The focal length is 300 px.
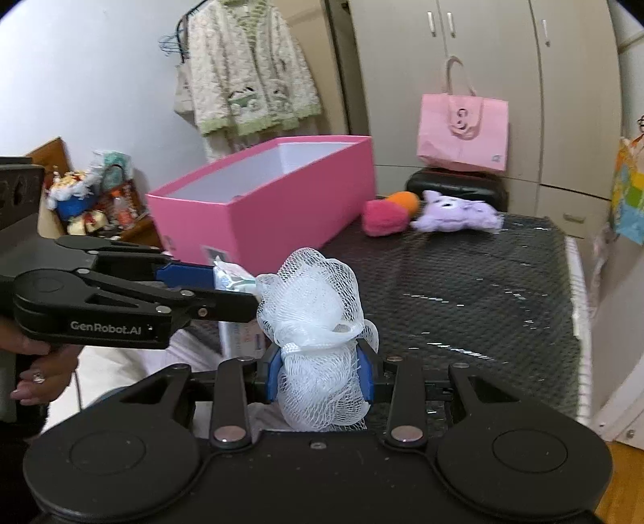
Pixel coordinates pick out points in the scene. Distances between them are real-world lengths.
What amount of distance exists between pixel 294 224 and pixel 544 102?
1038 millimetres

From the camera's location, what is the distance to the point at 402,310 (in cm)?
26.7

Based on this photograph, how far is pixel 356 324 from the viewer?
125 mm

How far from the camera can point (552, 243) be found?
0.975 ft

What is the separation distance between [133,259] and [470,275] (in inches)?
12.07

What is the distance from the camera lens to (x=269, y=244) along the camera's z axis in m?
0.304

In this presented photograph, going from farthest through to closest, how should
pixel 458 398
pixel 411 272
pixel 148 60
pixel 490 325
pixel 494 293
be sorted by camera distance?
pixel 148 60 → pixel 411 272 → pixel 494 293 → pixel 490 325 → pixel 458 398

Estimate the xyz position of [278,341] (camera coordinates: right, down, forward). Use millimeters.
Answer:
(-17, 26, 125)

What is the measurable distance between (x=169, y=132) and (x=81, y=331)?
5.487 ft

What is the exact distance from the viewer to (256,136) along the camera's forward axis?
128.4 cm

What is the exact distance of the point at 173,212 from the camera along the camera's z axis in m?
0.315

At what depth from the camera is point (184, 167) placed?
1.506 m

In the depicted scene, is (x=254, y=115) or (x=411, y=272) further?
(x=254, y=115)

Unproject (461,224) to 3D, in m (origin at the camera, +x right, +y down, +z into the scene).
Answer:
(0.180, -0.070, 0.339)

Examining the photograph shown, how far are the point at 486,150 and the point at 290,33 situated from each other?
94.2 cm

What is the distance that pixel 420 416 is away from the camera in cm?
6.3

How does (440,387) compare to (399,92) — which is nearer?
(440,387)

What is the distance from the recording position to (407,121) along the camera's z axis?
3.300 feet

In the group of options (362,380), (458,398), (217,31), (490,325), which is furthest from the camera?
(217,31)

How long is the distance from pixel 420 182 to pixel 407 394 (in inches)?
38.89

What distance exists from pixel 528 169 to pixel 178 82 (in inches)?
67.83

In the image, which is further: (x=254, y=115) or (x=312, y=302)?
(x=254, y=115)

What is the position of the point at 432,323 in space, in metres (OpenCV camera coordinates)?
(0.100, 0.037, 0.248)
